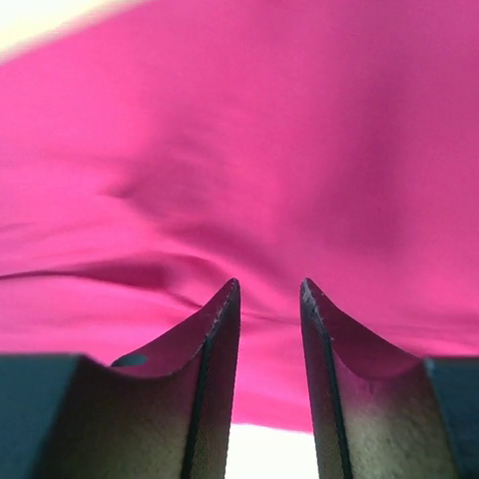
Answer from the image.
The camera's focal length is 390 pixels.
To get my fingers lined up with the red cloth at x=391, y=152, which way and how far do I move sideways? 4.5 cm to the right
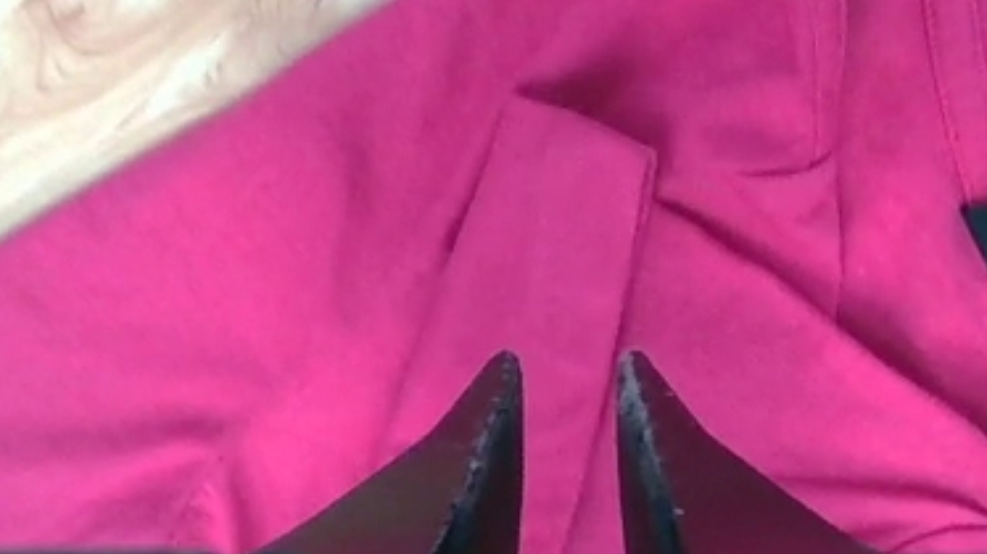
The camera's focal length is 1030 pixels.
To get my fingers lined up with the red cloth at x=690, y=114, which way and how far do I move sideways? 2.5 cm to the right
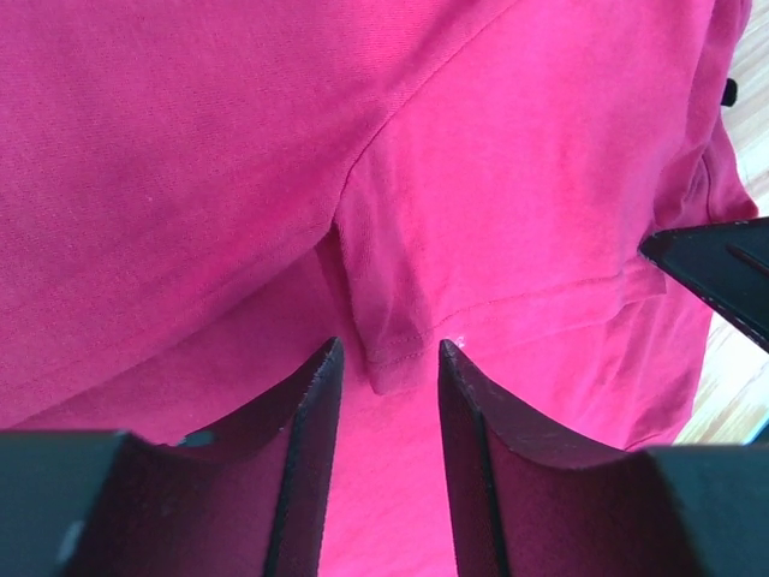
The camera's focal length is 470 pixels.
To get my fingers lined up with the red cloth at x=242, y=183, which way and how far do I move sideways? 3.8 cm to the left
